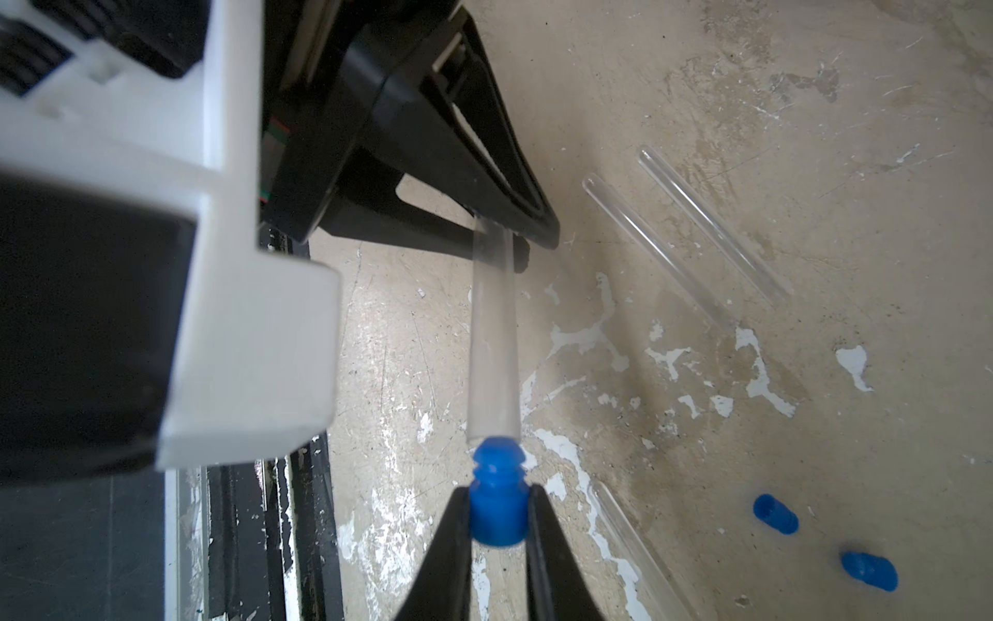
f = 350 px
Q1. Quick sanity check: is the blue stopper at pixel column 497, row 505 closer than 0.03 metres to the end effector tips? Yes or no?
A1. Yes.

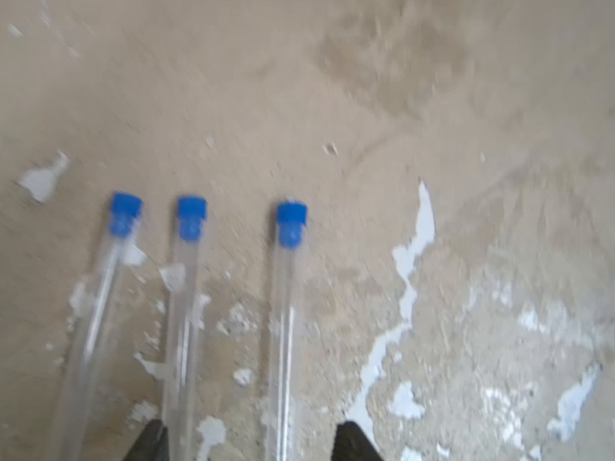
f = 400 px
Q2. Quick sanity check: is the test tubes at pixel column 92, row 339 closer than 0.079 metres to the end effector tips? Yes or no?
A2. No.

